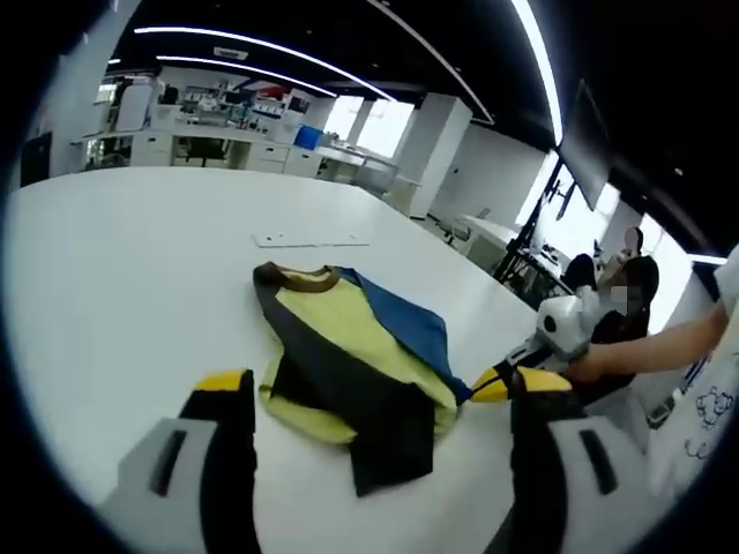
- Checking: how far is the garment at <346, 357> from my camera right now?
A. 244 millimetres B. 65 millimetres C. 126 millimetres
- A
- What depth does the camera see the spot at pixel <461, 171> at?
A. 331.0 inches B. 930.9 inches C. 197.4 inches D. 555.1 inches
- C
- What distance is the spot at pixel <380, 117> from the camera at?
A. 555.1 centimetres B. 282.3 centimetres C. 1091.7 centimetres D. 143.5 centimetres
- A
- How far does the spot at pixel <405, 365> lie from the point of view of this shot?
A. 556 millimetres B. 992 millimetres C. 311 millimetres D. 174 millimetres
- C
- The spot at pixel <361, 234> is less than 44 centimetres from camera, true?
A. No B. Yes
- A
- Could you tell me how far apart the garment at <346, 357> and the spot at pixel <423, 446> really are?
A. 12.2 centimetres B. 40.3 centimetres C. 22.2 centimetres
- A
